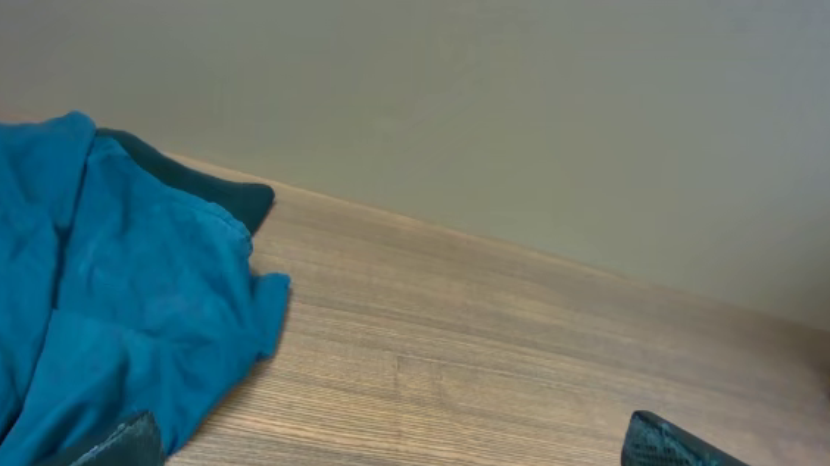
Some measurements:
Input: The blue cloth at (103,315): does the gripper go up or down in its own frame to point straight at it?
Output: down
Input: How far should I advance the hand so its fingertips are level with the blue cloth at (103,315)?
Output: 19.1cm
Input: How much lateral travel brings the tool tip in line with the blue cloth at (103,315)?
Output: 19.0cm to the left
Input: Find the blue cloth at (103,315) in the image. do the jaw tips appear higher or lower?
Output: lower
